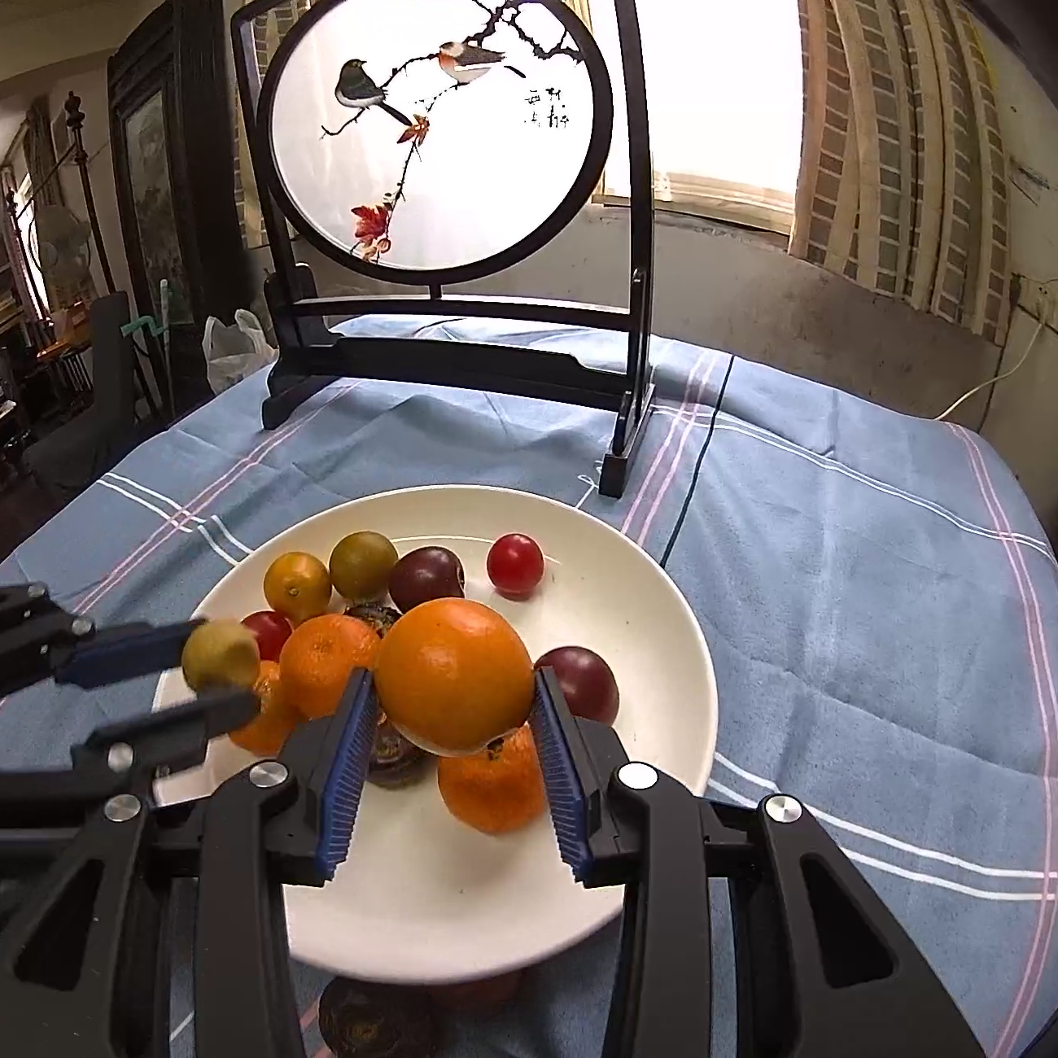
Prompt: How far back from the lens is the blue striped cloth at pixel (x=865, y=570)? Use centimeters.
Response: ~25.1 centimeters

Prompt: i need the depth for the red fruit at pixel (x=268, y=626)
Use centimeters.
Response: ~23.8 centimeters

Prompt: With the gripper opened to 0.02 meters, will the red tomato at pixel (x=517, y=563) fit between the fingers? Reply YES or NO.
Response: NO

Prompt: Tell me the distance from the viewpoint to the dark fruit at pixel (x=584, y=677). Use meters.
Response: ~0.182 meters

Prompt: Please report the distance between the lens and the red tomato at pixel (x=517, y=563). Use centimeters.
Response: ~25.0 centimeters

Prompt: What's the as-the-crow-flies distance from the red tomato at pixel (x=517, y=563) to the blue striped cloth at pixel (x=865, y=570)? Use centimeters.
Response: ~24.2 centimeters

